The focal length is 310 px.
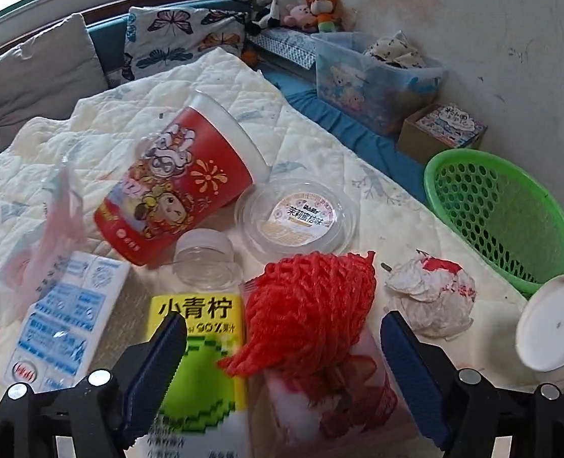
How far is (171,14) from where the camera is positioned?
112.6 cm

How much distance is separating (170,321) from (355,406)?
0.10 m

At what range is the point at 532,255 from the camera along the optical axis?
39.4cm

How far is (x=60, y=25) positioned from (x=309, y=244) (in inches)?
58.93

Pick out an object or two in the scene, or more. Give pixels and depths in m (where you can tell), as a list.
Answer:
- lid (297, 217): 0.228 m
- printed cup (176, 189): 0.187 m
- bottle (201, 346): 0.139 m
- net bag (307, 310)
- quilt (172, 86): 0.427 m
- flat carton (201, 404): 0.119 m

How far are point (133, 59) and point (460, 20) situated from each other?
1.33 metres

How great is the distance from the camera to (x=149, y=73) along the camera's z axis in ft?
3.86

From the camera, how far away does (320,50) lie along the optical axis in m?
0.96

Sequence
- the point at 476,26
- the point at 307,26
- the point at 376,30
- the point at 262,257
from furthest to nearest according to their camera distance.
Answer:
the point at 307,26
the point at 376,30
the point at 476,26
the point at 262,257

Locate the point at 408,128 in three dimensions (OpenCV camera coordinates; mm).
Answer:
(364, -293, 815)

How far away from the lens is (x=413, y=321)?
175 mm

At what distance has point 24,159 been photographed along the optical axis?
0.32 meters

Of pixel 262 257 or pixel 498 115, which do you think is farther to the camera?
pixel 498 115

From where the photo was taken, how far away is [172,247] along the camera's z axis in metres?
0.23

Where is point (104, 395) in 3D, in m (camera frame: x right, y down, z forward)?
(-0.046, 0.043, 0.063)

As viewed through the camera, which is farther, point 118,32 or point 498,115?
point 118,32

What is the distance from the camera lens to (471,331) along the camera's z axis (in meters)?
0.19

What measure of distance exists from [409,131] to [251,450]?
2.920ft
